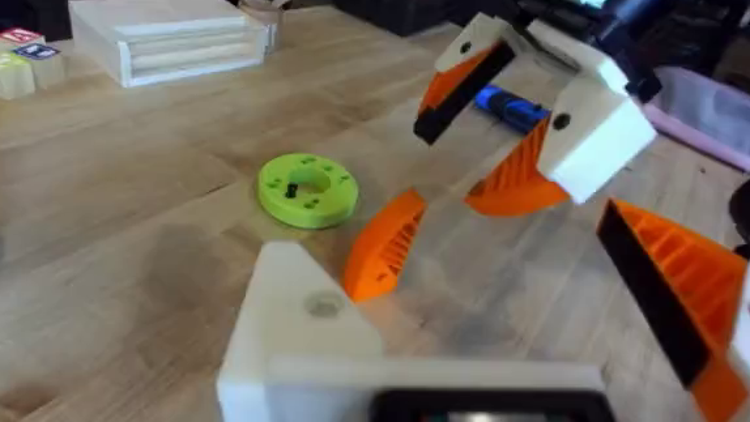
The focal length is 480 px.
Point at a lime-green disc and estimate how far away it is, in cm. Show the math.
Location: (306, 187)
Endpoints: (258, 191), (357, 191)
Span in the image = 357 - 258 = 99 px
Physical span ≈ 8.8 cm
Distance = focal length · physical span / span in the image = 480 · 8.8 / 99 = 42.7 cm
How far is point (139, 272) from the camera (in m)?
0.333
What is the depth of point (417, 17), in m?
0.872
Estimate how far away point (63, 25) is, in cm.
212.5
